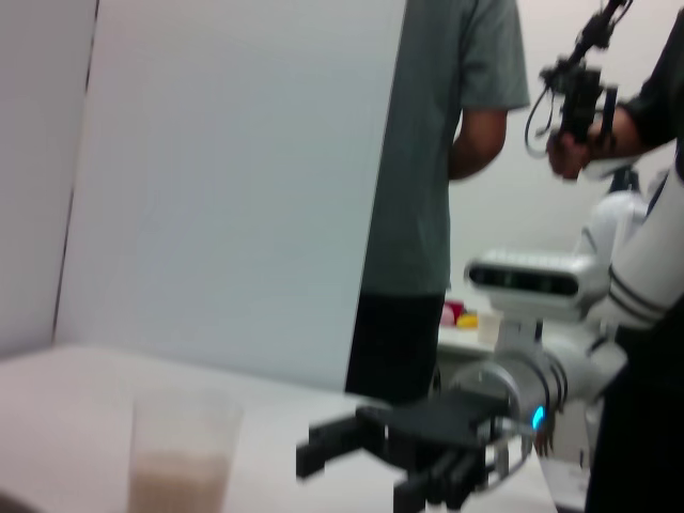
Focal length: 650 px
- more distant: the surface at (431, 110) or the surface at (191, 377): The surface at (431, 110).
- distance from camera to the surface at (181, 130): 0.828 m.
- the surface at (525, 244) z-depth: 2.321 m.
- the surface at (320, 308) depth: 0.815 m.
